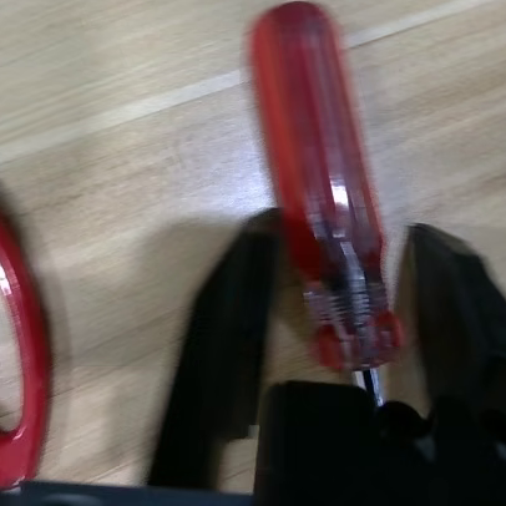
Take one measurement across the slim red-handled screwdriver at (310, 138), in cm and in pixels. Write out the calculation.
Real size: about 8.2 cm
Endpoints: (280, 5), (364, 371)
Apparent size = sqrt((364 - 280)^2 + (371 - 5)^2) = 376 px
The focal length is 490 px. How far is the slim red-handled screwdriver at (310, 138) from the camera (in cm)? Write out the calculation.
Depth = focal length * real size / apparent size = 490 * 8.2 / 376 = 10.7 cm
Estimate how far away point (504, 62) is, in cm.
13.0
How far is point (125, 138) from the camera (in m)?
0.12
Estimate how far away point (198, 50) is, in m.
0.13
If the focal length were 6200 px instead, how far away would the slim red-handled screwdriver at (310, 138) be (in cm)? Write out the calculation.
Depth = focal length * real size / apparent size = 6200 * 8.2 / 376 = 135.2 cm
